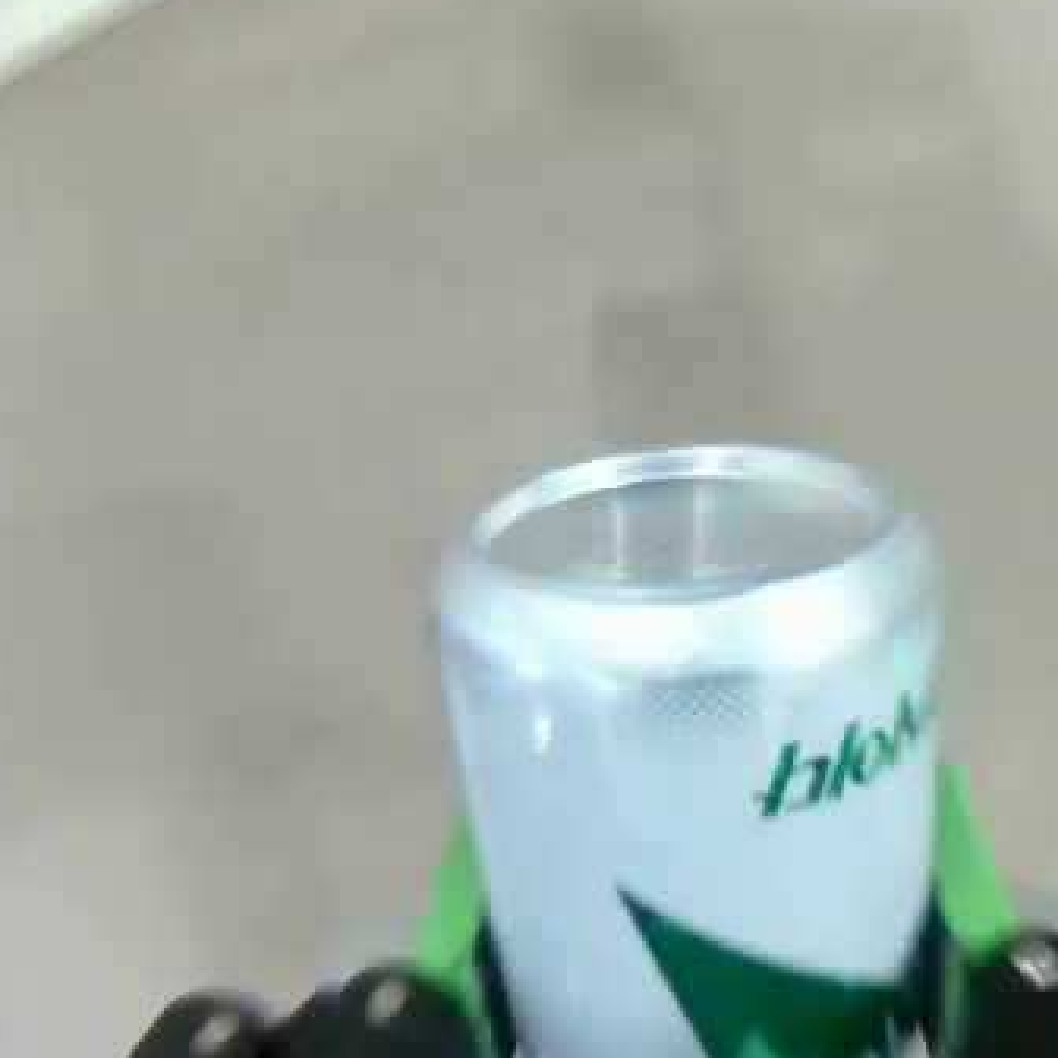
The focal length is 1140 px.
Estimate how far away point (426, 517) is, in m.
0.26
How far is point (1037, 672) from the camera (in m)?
0.26
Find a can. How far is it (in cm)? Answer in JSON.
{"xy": [688, 637], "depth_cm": 9.5}
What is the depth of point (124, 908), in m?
0.31
